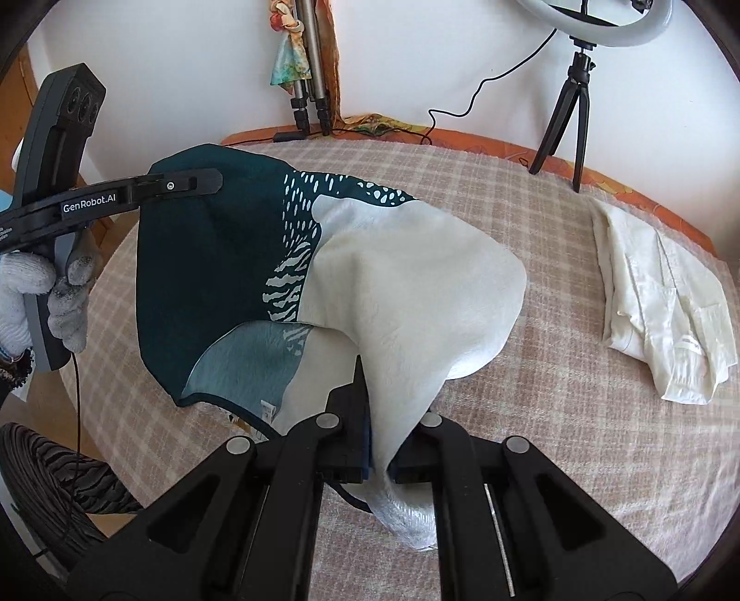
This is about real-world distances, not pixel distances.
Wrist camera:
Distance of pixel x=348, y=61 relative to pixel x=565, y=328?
496 mm

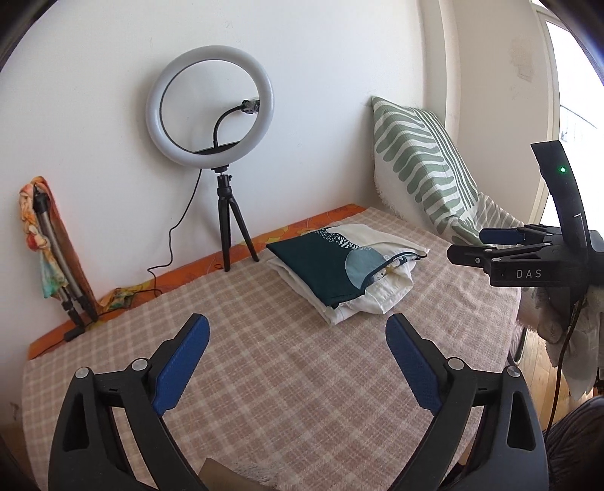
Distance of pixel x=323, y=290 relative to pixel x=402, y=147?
596 mm

